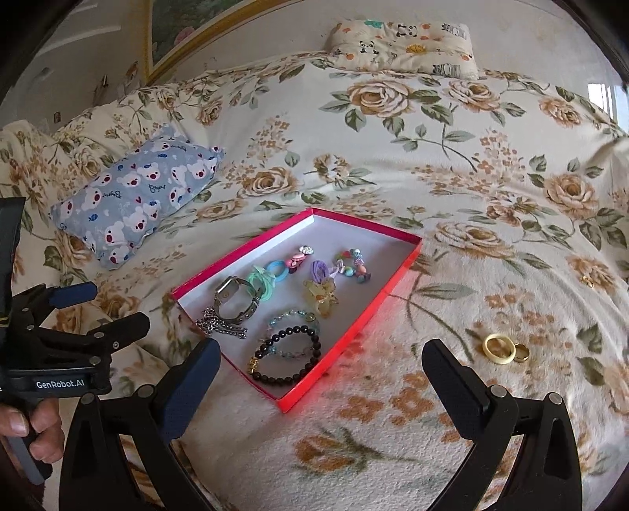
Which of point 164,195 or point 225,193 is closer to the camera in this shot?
point 164,195

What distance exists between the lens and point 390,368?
18.5 cm

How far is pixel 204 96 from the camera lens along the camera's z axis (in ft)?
2.270

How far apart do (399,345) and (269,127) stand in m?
0.658

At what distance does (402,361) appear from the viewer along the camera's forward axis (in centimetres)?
19.0

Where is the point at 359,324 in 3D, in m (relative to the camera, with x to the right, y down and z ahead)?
(0.038, 0.051, 0.220)

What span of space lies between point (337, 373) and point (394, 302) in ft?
0.355

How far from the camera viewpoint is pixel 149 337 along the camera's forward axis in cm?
27.1

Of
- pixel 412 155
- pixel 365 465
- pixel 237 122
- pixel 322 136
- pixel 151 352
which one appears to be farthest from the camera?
pixel 237 122

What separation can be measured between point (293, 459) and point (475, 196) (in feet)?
1.863

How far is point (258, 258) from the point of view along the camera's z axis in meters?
0.350

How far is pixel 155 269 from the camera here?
0.399 meters

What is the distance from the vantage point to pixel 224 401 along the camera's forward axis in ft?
0.582

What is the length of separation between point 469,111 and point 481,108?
38mm

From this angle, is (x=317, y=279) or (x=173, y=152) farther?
(x=173, y=152)

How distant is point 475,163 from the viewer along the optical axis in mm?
448

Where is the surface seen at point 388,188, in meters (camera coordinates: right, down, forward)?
(0.166, -0.190, 0.532)

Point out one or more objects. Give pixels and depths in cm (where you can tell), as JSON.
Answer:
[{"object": "chain", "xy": [219, 324]}, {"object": "bed cover", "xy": [452, 165], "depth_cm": 47.6}, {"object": "watch", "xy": [234, 301], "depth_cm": 28.3}, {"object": "clip", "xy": [320, 295], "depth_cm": 25.0}, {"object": "hair ties", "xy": [267, 276]}, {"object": "beaded bracelet", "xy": [289, 355]}]
